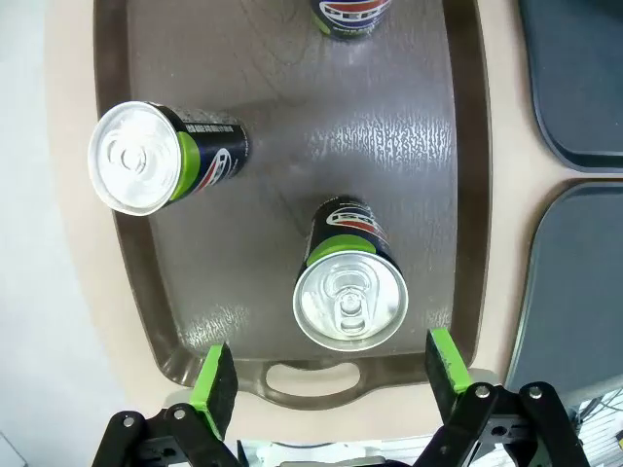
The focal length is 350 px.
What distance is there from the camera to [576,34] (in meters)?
0.199

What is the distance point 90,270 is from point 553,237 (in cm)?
43.6

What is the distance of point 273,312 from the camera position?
0.297 meters

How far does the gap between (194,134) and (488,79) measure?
7.59 inches

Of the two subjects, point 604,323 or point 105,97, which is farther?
point 604,323

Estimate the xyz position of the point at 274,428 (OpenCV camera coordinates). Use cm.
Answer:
(-4.1, 21.1, 35.1)

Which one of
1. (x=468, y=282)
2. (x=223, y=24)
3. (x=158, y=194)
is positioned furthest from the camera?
(x=468, y=282)

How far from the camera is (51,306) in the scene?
1.087ft

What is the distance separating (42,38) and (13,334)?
0.405 m

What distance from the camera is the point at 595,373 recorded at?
0.303 metres

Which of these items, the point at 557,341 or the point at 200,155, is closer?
the point at 200,155

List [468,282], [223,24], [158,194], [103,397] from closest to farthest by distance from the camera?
1. [158,194]
2. [223,24]
3. [468,282]
4. [103,397]

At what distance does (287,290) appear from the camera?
0.288m

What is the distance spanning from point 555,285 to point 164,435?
0.327 m

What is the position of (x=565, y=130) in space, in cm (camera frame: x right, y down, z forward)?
(20.9, -8.9, 22.8)

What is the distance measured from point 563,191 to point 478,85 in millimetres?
123

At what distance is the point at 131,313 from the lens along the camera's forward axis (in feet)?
1.032

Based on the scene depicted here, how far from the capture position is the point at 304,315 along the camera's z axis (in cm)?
15.8

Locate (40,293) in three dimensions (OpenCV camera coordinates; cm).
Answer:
(-32.1, 6.5, 32.7)

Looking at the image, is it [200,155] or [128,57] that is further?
[128,57]

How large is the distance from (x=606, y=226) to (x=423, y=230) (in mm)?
193

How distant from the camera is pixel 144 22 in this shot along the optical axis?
0.226 m

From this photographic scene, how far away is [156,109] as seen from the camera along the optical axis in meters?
0.136
